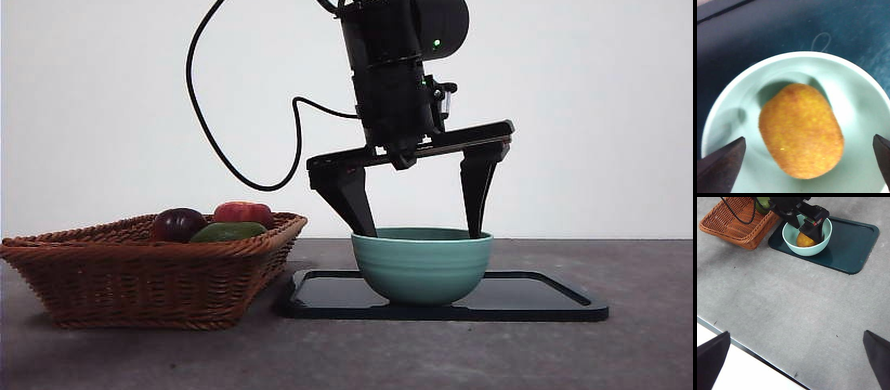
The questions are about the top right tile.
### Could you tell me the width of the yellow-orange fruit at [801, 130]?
5.4 centimetres

